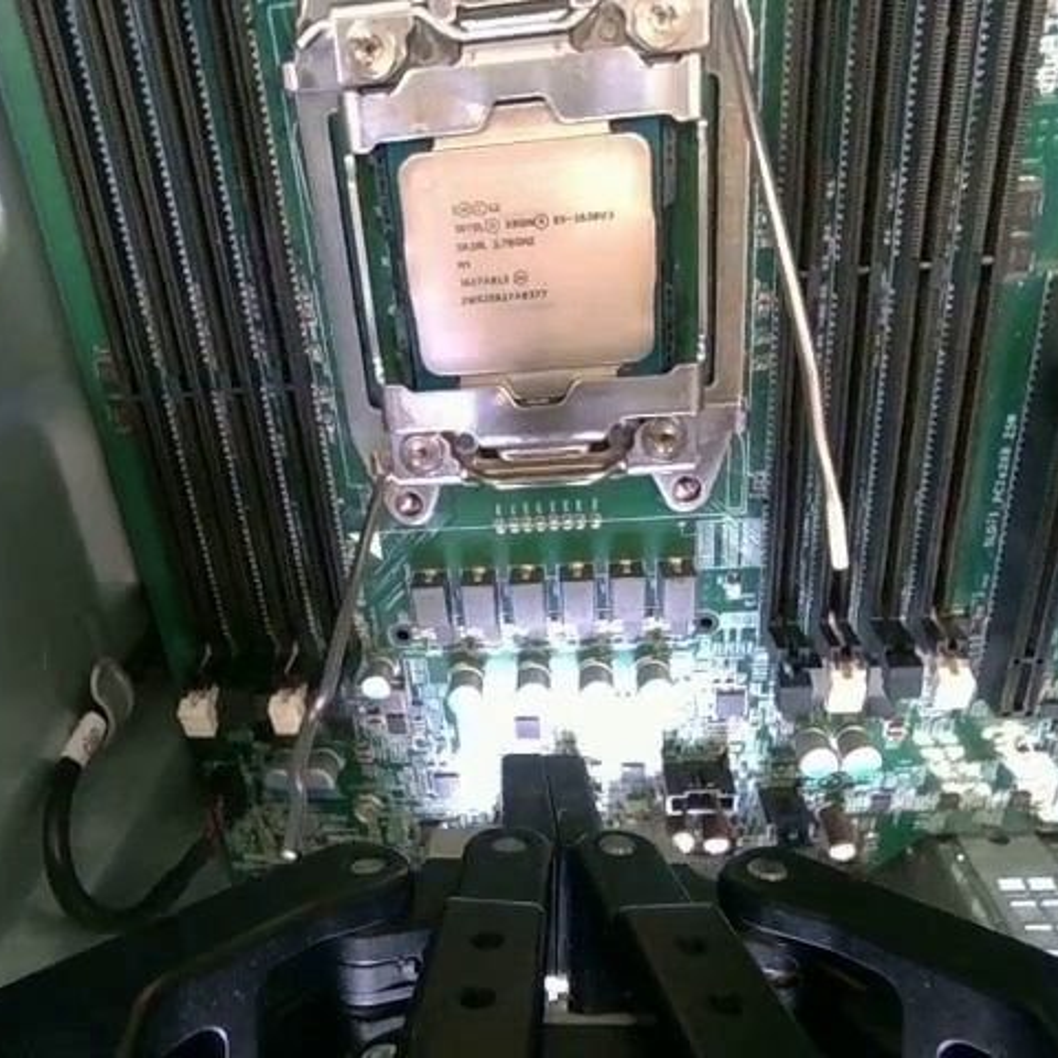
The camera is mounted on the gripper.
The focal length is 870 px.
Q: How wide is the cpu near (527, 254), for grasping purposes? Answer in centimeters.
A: 4.3 centimeters
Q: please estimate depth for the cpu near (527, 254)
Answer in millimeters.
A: 149 millimeters
